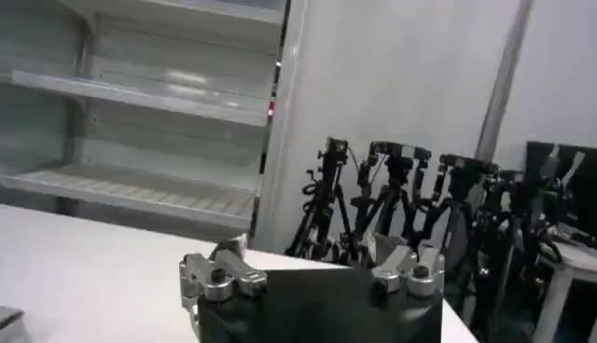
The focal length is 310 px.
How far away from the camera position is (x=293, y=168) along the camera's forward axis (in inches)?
61.59

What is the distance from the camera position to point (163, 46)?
4.551ft

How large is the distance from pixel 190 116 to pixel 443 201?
1.174 meters

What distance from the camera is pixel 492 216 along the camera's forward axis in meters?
1.196

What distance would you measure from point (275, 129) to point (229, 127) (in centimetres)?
21.2

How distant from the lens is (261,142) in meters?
1.427

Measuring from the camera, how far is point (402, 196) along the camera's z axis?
125.4 cm

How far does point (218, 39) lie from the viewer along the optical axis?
137.4 centimetres

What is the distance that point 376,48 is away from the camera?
151.5cm

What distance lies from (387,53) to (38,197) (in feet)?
5.598

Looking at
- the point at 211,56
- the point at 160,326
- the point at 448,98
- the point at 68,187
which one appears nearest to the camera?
the point at 160,326

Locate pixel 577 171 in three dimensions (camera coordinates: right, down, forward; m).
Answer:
(1.155, -0.027, 1.281)

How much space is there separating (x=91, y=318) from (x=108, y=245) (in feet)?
0.755

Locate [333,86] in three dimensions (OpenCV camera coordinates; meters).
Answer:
(0.155, -0.453, 1.535)

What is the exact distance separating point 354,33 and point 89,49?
4.035 feet

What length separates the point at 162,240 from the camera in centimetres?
67.8

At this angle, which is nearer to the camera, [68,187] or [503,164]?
[68,187]

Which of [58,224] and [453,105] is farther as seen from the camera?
[453,105]

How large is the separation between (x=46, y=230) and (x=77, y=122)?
100.6cm

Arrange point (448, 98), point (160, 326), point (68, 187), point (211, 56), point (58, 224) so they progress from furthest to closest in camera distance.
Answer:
point (448, 98) → point (211, 56) → point (68, 187) → point (58, 224) → point (160, 326)

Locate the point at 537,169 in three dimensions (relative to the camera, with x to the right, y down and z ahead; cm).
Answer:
(117.6, -4.2, 152.7)

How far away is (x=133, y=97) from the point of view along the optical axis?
1.046 m

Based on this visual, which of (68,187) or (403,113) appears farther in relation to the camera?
(403,113)
